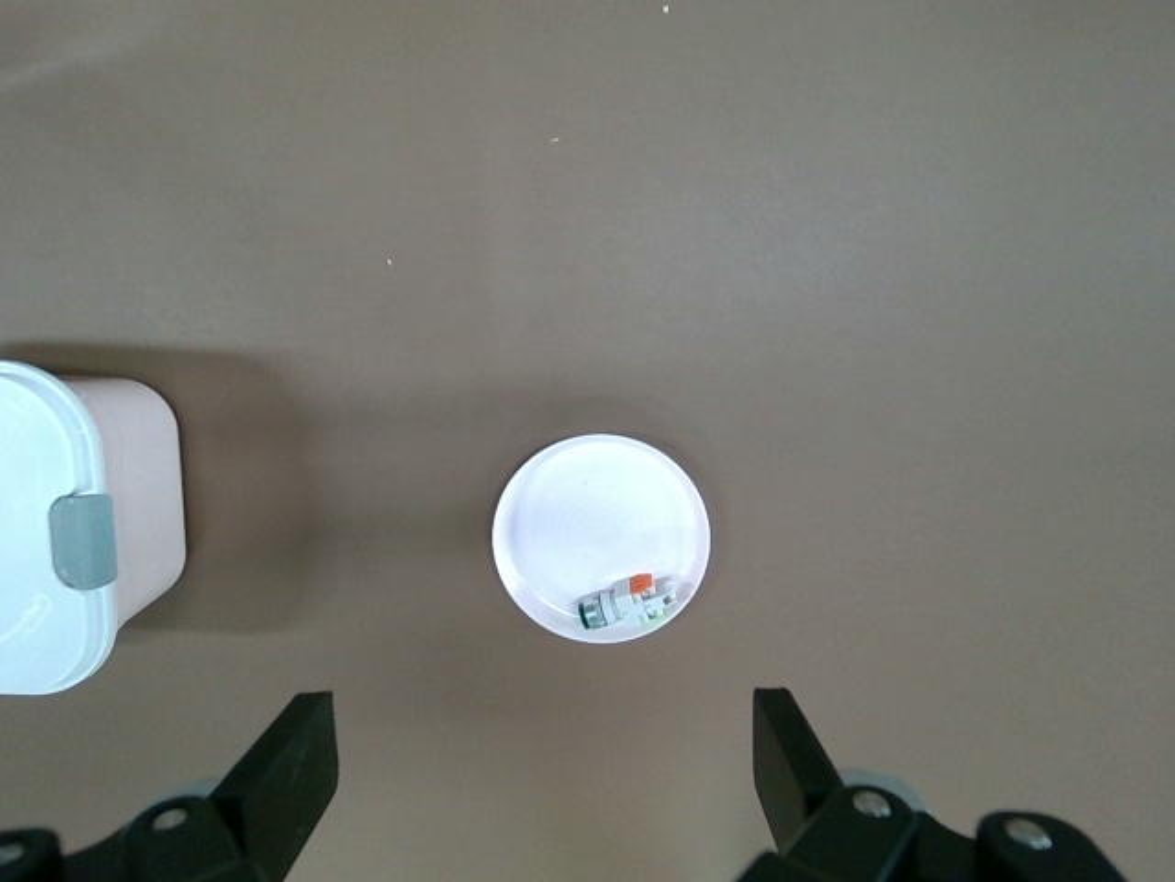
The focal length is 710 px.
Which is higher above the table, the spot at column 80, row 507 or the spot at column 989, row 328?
the spot at column 80, row 507
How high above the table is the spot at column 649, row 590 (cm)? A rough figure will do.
3 cm
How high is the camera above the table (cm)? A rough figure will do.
60 cm
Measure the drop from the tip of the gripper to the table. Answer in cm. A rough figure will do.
45 cm
